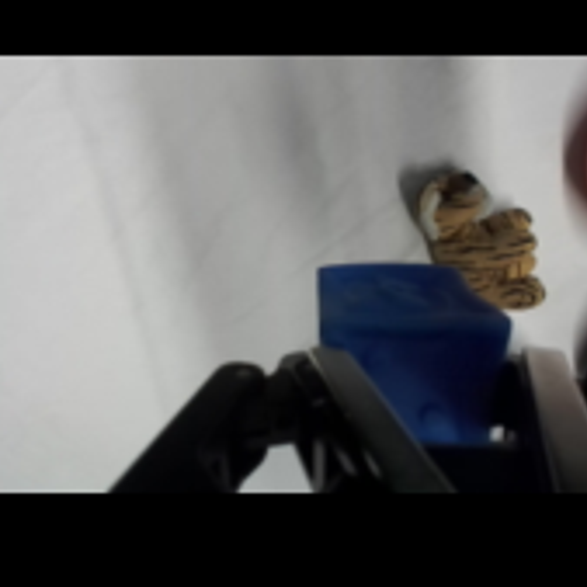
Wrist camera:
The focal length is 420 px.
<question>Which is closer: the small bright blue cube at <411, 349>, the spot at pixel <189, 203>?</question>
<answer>small bright blue cube at <411, 349></answer>
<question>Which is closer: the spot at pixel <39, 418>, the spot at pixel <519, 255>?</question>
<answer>spot at pixel <519, 255></answer>
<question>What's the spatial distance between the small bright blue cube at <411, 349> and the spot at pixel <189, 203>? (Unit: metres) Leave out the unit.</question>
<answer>0.319</answer>
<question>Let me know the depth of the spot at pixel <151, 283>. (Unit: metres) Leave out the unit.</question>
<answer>0.412</answer>
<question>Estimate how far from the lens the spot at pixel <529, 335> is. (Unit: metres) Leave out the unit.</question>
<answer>0.429</answer>
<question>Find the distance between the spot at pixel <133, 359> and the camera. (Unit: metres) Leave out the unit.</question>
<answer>0.433</answer>
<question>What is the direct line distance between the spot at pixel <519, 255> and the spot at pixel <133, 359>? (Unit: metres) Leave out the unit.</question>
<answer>0.371</answer>
